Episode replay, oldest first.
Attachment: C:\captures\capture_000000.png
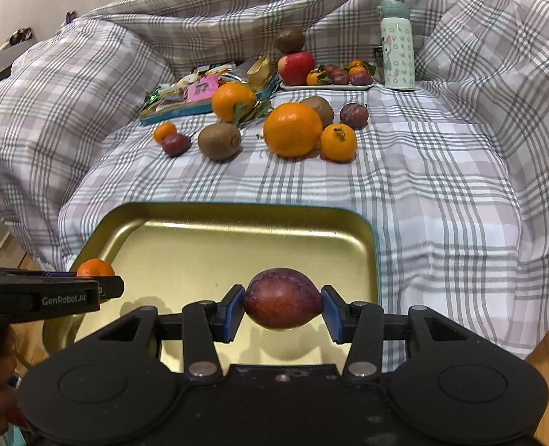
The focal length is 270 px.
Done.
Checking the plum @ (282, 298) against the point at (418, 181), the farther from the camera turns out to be the point at (418, 181).
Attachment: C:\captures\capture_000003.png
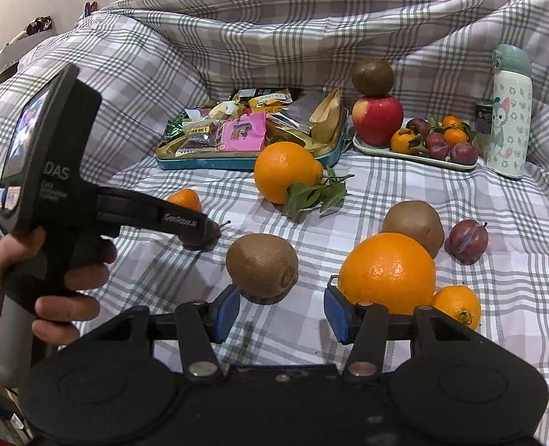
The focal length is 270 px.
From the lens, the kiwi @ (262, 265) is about 20.1 centimetres away.
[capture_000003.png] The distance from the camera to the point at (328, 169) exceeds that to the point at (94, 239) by 17.3 centimetres.
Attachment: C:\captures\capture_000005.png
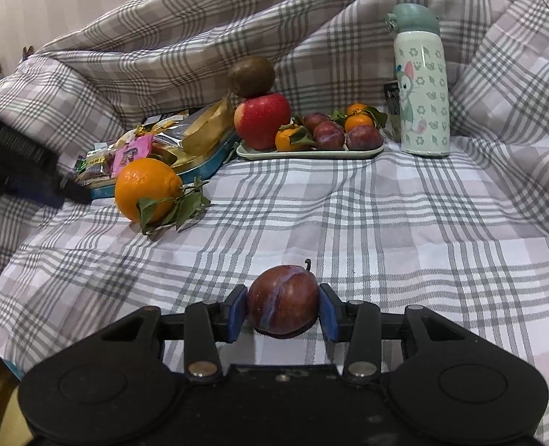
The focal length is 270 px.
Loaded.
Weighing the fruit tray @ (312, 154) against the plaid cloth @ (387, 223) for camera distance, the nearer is the plaid cloth.
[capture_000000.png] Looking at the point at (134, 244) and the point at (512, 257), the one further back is the point at (134, 244).
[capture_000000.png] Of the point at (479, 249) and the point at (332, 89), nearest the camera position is the point at (479, 249).
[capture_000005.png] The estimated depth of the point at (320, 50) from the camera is 31.5 centimetres.
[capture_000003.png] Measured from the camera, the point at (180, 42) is 43.3 centimetres away.
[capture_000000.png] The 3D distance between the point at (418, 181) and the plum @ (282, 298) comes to 22.2 centimetres.
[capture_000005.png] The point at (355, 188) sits 23.7 centimetres from the camera.
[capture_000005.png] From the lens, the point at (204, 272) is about 20.0 centimetres away.
